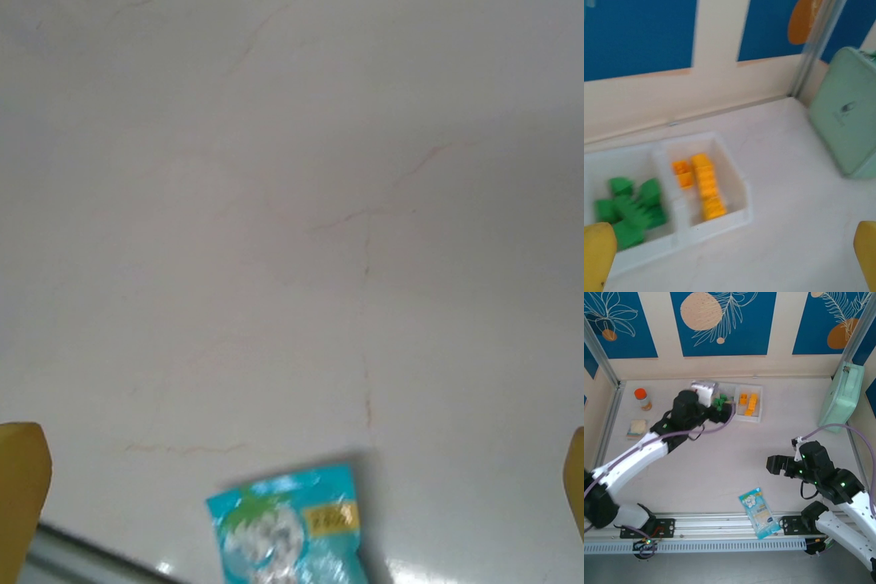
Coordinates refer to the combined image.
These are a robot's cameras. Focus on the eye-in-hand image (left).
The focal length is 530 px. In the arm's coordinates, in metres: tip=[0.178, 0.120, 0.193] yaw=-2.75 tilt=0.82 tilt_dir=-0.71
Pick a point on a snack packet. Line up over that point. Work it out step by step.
Snack packet: at (283, 531)
Spot straight below the gripper: (472, 417)
Gap right in the picture ≈ -0.097 m
Gap up in the picture ≈ -0.059 m
Picture right, in the arm's axes = (cos(yaw), sin(yaw)) = (cos(-2.75), sin(-2.75)) = (-0.924, -0.382)
Picture up, in the arm's axes = (-sin(yaw), cos(yaw)) = (0.382, -0.924)
Move = gap right × picture right + gap up × picture up = -0.097 × (-0.924, -0.382) + (-0.059) × (0.382, -0.924) = (0.067, 0.092) m
Target = tip + move = (0.178, 0.120) + (0.067, 0.092) = (0.245, 0.212) m
Distance to move = √(0.067² + 0.092²) = 0.114 m
Lined up before the move (within 0.02 m)? 0.114 ≥ 0.02, so no
